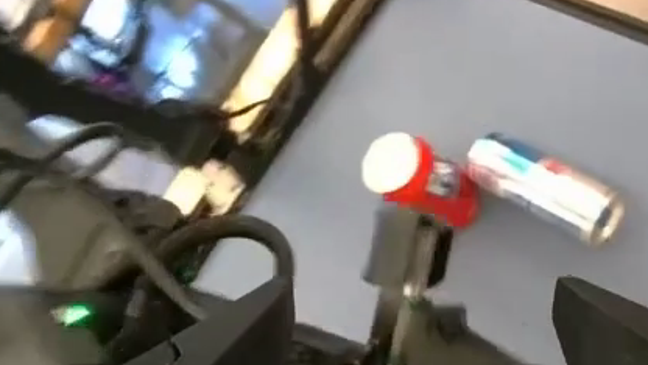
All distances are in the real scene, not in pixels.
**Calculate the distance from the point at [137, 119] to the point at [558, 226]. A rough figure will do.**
45 cm.

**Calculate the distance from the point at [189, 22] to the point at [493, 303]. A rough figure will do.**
288 cm.

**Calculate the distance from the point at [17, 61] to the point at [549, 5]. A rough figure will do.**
48 cm.

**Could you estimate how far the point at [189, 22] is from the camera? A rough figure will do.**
298 cm.

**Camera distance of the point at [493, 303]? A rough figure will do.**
44 cm.

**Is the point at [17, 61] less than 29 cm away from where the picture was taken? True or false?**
False.

